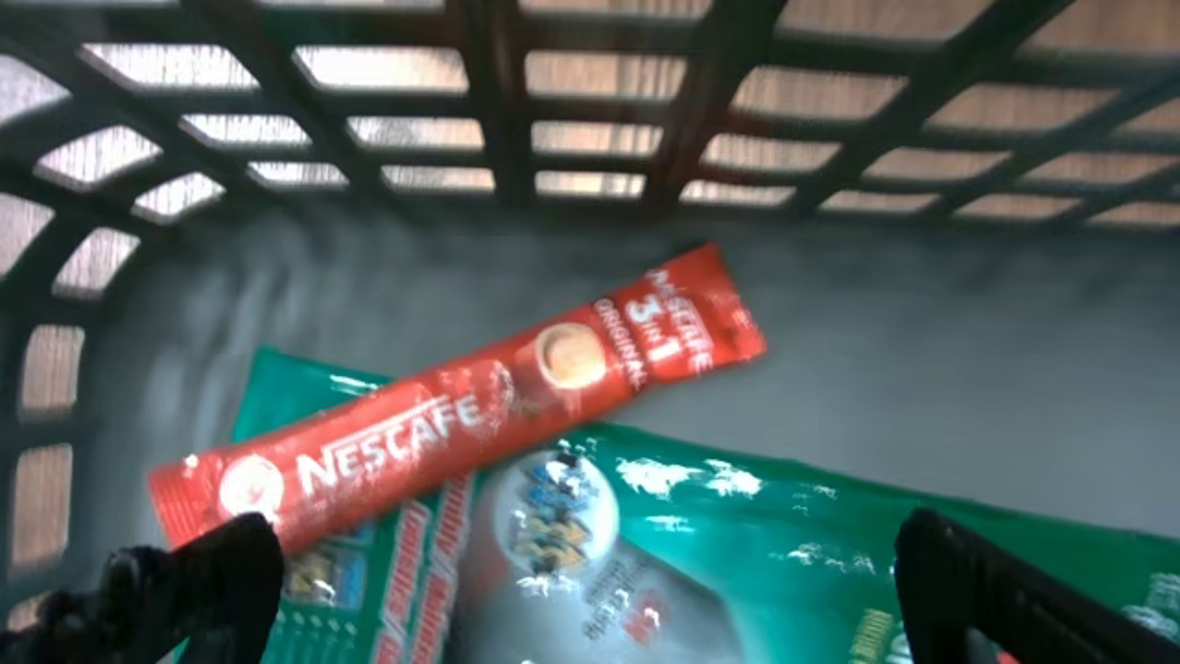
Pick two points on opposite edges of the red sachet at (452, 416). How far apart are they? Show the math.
Actual size ≈ 16.0 cm
Opposite edges: (165, 534), (739, 300)
Size in the image = √((739 − 165)² + (534 − 300)²) = 620 px
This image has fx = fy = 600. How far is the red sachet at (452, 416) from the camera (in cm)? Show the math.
Depth = focal length × actual size ÷ size in the image = 600 × 16.0 ÷ 620 = 15.5 cm
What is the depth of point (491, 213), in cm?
16.9
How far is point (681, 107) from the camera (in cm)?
11.1
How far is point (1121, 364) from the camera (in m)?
0.173
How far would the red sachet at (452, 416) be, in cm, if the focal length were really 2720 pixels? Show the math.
Depth = focal length × actual size ÷ size in the image = 2720 × 16.0 ÷ 620 = 70.2 cm
